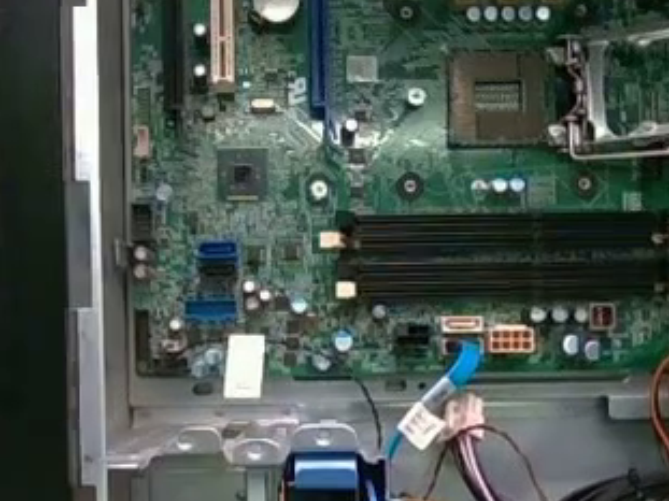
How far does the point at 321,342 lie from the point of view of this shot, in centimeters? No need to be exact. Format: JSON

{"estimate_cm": 36}

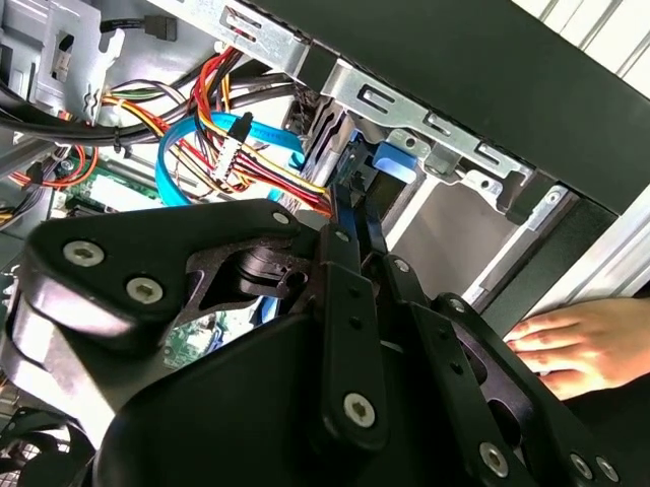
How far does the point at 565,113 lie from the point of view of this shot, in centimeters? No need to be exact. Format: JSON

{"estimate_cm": 13}

